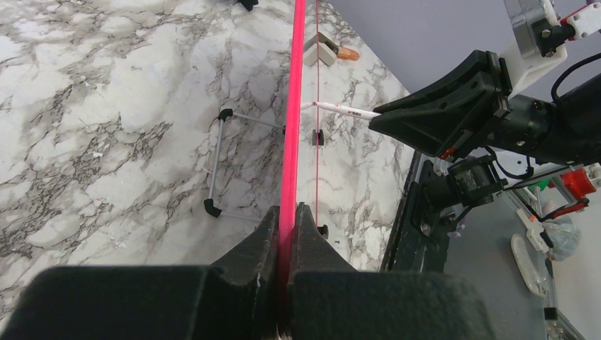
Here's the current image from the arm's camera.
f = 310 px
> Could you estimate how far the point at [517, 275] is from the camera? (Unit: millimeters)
757 mm
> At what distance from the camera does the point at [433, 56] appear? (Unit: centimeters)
75.2 cm
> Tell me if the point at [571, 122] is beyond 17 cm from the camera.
yes
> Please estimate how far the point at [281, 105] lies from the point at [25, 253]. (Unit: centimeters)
36.3 cm
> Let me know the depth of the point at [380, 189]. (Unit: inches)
22.6 in
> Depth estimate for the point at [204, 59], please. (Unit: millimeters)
447 mm
